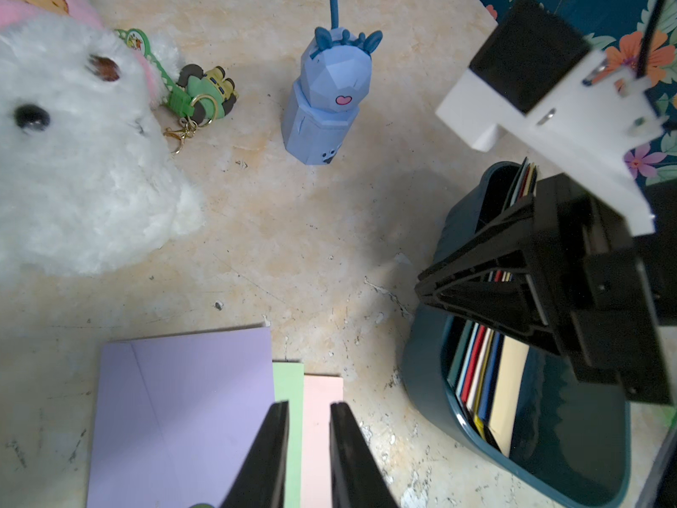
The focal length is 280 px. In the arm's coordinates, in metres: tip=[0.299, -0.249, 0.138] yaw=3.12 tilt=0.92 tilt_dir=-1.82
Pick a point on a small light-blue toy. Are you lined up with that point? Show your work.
Small light-blue toy: pixel (329, 96)
Where the gripper would land, going straight down: (265, 402)
Gap right in the image ≈ 0.027 m
Gap up in the image ≈ 0.205 m
Image right, in the arm's axes = (cos(yaw), sin(yaw)) = (cos(3.12), sin(3.12)) = (-1.000, 0.022)
Image up, in the arm's axes = (-sin(yaw), cos(yaw)) = (-0.022, -1.000)
Move = gap right · image right + gap up · image up = 0.027 · (-1.000, 0.022) + 0.205 · (-0.022, -1.000) = (-0.032, -0.204) m
Goal = tip + move = (0.299, -0.249) + (-0.032, -0.204) = (0.267, -0.453) m
Distance to move = √((-0.032)² + (-0.204)²) = 0.206 m
Lined up (within 0.02 m)? 0.206 ≥ 0.02, so no
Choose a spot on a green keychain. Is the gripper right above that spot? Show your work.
Green keychain: pixel (202, 94)
Where the gripper would land, going straight down: (265, 402)
Gap right in the image ≈ -0.074 m
Gap up in the image ≈ 0.228 m
Image right, in the arm's axes = (cos(yaw), sin(yaw)) = (cos(3.12), sin(3.12)) = (-1.000, 0.022)
Image up, in the arm's axes = (-sin(yaw), cos(yaw)) = (-0.022, -1.000)
Move = gap right · image right + gap up · image up = -0.074 · (-1.000, 0.022) + 0.228 · (-0.022, -1.000) = (0.069, -0.230) m
Goal = tip + move = (0.299, -0.249) + (0.069, -0.230) = (0.368, -0.479) m
Distance to move = √(0.069² + (-0.230)²) = 0.240 m
Lined up (within 0.02 m)? 0.240 ≥ 0.02, so no
